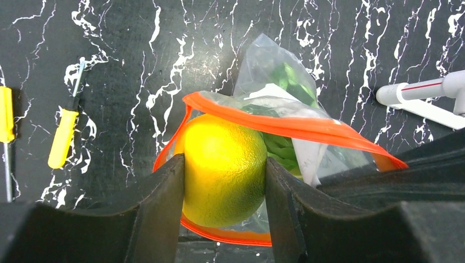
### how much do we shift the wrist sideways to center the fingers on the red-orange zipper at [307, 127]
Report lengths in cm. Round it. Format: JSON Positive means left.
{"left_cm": -4}

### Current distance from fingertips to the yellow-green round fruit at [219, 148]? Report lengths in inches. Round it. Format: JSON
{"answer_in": 1}

